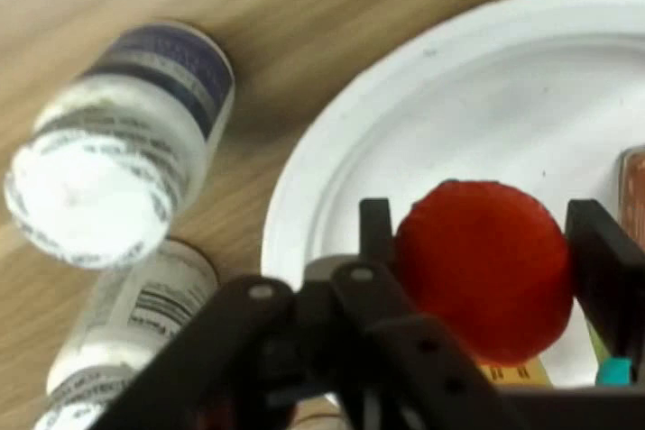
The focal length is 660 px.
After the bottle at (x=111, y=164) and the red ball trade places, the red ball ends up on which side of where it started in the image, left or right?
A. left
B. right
A. left
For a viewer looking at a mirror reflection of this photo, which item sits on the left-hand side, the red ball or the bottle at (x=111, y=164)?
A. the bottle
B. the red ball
B. the red ball
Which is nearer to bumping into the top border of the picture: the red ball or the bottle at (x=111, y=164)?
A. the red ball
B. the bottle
B. the bottle
